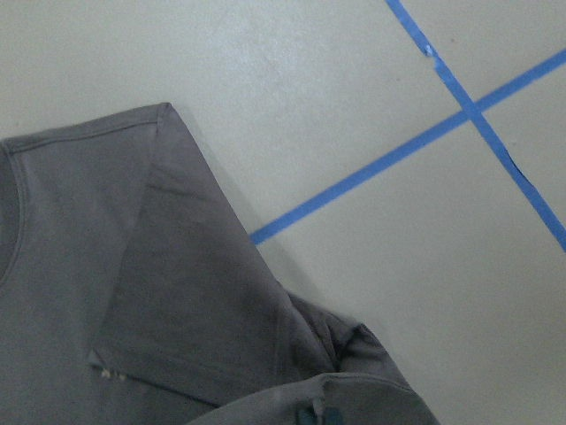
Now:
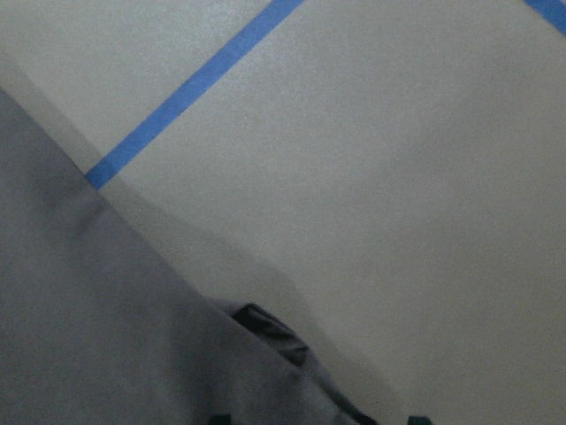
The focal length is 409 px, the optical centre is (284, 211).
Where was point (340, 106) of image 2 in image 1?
[419, 228]
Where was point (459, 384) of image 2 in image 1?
[459, 394]
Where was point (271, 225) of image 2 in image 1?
[369, 287]
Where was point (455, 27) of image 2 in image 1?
[489, 199]
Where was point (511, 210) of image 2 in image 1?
[502, 306]
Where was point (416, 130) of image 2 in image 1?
[458, 251]
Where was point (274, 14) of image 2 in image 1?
[390, 166]
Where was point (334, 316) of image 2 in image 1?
[397, 345]
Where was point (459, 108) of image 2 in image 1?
[484, 244]
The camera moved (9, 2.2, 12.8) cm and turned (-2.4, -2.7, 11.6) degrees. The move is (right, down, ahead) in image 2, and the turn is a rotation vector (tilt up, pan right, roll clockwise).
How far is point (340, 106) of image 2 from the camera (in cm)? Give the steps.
In image 1: (419, 228)
Lens distortion: small
Without the rotation = (419, 228) rotated by (2.4, 2.7, -11.6) degrees = (440, 181)
Shift in x = 440 - 340 = 100 px
Pixels from centre = 440 - 284 = 156 px
Depth = (focal length × move right - pixels from centre × move ahead) / shift = (409 × 9 - 156 × 12.8) / 100 = (3681 - 1996.8) / 100 = 1684.2 / 100 = 16.8 cm
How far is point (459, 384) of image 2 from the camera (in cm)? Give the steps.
In image 1: (459, 394)
Lens distortion: small
Without the rotation = (459, 394) rotated by (2.4, 2.7, -11.6) degrees = (511, 337)
Shift in x = 511 - 459 = 52 px
Pixels from centre = 511 - 284 = 227 px
Depth = (focal length × move right - pixels from centre × move ahead) / shift = (409 × 9 - 227 × 12.8) / 52 = (3681 - 2905.6) / 52 = 775.4 / 52 = 14.9 cm
